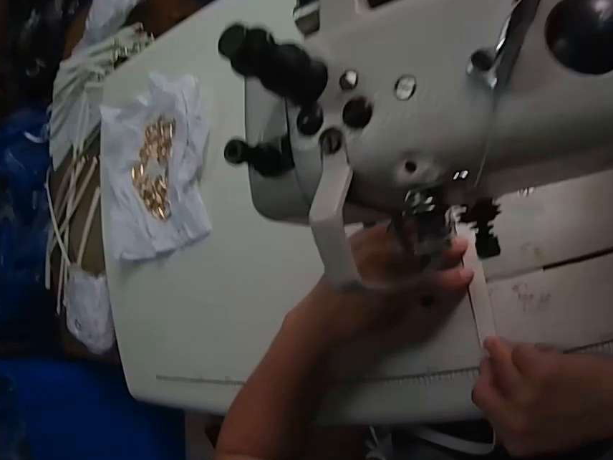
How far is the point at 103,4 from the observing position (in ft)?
3.174

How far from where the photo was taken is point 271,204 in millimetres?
179

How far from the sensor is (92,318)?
2.940 ft

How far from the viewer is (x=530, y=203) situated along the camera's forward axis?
0.310 m

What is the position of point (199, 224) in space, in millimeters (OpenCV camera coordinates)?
(-128, -3, 514)

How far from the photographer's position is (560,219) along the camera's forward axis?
0.298 m

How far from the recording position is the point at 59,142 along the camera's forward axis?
1.124 metres

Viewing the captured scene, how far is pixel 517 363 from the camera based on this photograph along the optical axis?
269 mm

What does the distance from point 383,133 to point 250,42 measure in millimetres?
54

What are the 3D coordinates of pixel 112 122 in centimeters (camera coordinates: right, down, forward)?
(-27.9, -13.2, 56.0)

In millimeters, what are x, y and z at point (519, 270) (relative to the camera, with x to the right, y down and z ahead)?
(166, 36, 320)

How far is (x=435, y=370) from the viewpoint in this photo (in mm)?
355

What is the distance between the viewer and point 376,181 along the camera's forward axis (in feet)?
0.499
